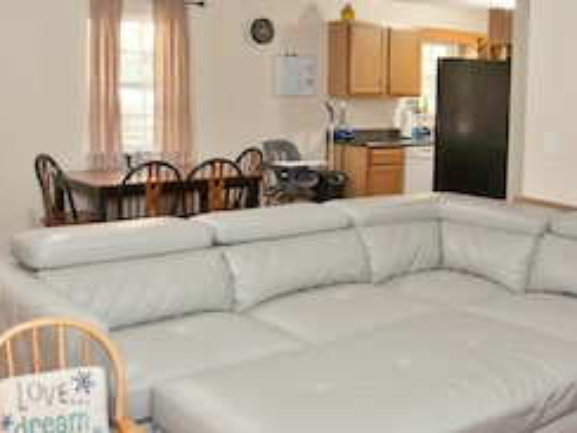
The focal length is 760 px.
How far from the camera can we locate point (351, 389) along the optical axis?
2457 mm

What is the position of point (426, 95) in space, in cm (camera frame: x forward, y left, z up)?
(875, -162, 143)

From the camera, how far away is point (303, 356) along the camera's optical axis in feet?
8.99

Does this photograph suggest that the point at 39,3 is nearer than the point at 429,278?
No

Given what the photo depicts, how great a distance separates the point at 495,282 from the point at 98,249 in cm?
197

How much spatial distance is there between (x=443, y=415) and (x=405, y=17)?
6552 millimetres

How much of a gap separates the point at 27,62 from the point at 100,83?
59 centimetres

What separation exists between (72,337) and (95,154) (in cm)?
390

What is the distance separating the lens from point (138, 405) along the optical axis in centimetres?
260

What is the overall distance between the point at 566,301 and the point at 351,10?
15.4 feet

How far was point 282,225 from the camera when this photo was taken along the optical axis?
360cm

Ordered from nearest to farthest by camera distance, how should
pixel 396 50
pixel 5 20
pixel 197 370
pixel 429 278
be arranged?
1. pixel 197 370
2. pixel 429 278
3. pixel 5 20
4. pixel 396 50

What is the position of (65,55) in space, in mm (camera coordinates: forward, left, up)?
(6024, 1799, 1305)

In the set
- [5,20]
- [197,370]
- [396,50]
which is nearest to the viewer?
[197,370]

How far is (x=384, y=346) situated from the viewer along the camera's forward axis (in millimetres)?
2843

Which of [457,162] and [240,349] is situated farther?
[457,162]

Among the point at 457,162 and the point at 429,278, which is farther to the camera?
the point at 457,162

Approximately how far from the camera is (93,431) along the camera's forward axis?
2.08 meters

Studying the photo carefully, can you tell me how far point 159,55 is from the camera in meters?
6.43

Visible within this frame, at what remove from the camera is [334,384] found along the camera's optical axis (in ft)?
8.20

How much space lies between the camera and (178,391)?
2.51 m

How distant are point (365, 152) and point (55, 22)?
10.5 ft

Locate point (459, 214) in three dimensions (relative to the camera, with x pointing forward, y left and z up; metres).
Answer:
(4.13, -0.94, 0.02)
